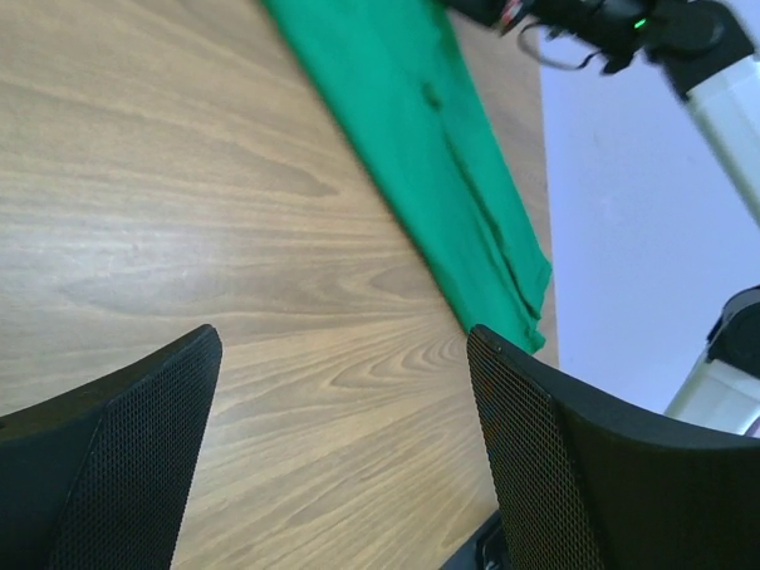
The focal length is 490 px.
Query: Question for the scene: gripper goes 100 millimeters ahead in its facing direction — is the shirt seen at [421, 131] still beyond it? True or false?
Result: true
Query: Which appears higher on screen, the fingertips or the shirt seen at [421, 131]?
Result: the shirt seen at [421, 131]
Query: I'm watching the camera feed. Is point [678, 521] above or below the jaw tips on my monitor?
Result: below
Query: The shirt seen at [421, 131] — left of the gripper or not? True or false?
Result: false
